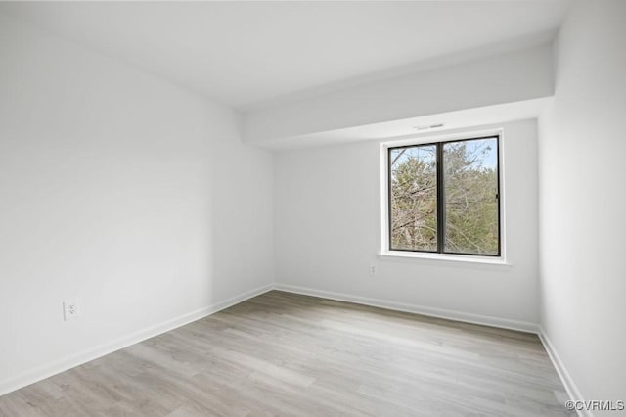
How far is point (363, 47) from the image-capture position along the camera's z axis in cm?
239

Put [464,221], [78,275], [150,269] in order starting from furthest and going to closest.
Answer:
[464,221], [150,269], [78,275]

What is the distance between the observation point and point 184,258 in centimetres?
314

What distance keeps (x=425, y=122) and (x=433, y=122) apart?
80 mm

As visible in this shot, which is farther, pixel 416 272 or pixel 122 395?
pixel 416 272

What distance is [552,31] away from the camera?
216 cm

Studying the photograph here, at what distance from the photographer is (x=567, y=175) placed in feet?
6.28

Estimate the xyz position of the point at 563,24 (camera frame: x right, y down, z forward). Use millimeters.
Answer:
(1730, -1265, 2043)

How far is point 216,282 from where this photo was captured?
3.53 metres

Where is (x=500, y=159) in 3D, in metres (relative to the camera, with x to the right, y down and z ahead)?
(1.99, -0.52, 3.14)

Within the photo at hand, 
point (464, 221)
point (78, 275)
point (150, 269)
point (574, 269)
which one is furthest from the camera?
point (464, 221)

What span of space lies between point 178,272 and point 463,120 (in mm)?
3262

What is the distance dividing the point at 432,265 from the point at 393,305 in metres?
0.67

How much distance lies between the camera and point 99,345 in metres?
2.42

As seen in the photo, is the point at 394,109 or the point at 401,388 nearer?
the point at 401,388

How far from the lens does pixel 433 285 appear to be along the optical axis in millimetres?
3305

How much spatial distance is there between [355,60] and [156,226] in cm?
240

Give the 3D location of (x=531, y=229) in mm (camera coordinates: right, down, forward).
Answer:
(2107, 203, 2855)

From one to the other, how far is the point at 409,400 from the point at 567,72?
7.67ft

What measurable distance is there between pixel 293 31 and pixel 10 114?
1997 mm

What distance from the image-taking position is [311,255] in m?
4.14

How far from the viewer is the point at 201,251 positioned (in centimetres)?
335

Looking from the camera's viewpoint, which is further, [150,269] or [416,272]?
[416,272]
